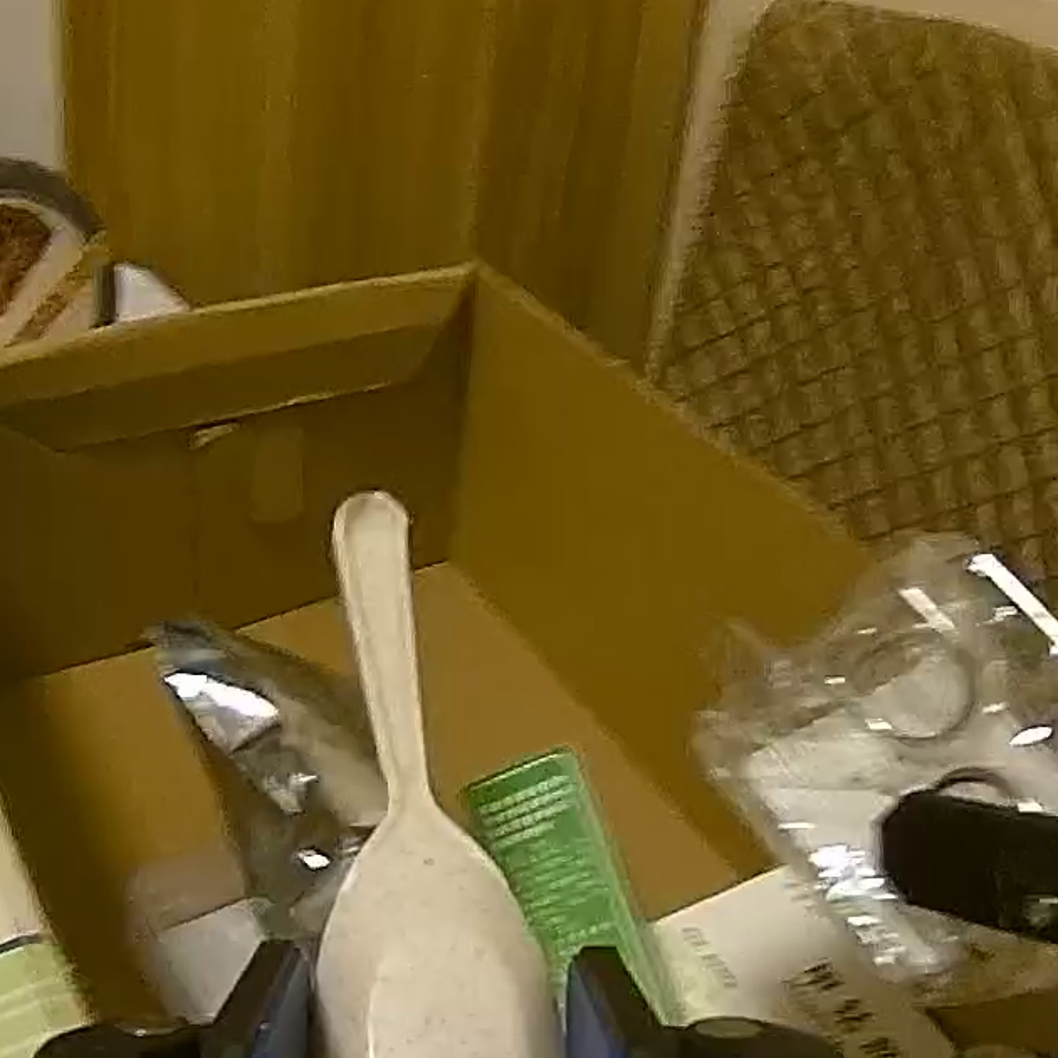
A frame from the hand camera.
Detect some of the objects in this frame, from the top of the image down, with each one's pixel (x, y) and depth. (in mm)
1. silver foil packet: [286, 743]; 294 mm
2. green box: [538, 818]; 296 mm

